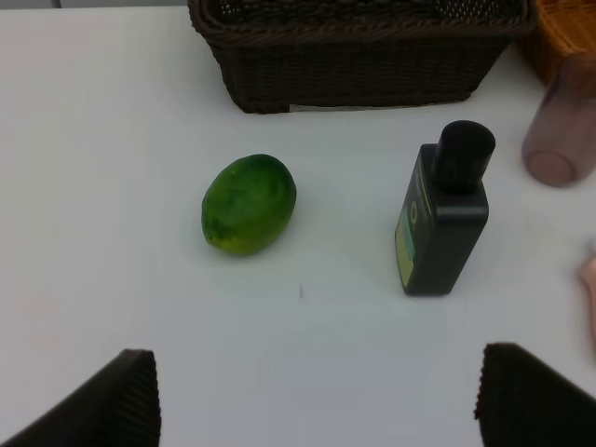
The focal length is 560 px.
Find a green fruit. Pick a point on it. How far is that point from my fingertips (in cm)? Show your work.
Where the fingertips would meet: at (318, 364), depth ~ 12.4 cm
Green fruit: at (250, 204), depth ~ 39.2 cm
Ahead = object depth - fingertip depth = 39.2 - 12.4 = 26.8 cm
Right of the fingertips ~ -4.0 cm
Down from the fingertips ~ -4.6 cm
Straight-line distance = sqrt(ahead**2 + right**2 + down**2) = sqrt(26.8**2 + (-4.0)**2 + (-4.6)**2) = 27.5 cm
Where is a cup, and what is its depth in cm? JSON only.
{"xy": [562, 135], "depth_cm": 45.9}
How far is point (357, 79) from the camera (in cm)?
50.1
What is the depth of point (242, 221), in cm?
39.0
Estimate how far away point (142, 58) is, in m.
0.567
